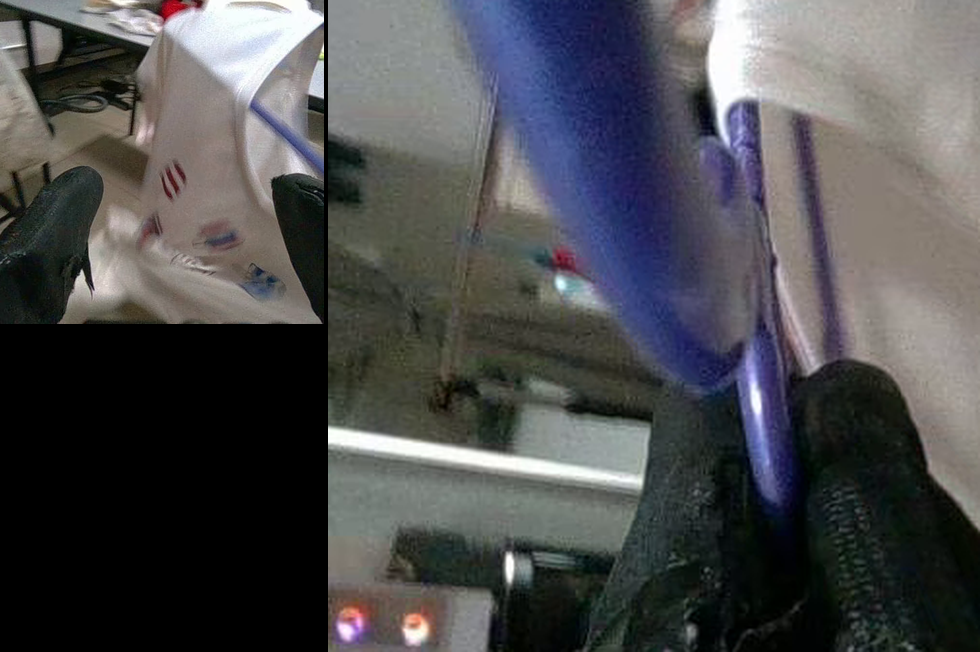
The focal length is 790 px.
### Report the depth value at the spot at pixel (x=709, y=579).
6.1 centimetres.

### The spot at pixel (x=863, y=387): more than 10 centimetres from the lens or not? Write 1 for yes and 0 for no.
0

### So how far is the spot at pixel (x=709, y=579) from the spot at pixel (x=665, y=503)?
0.9 centimetres.

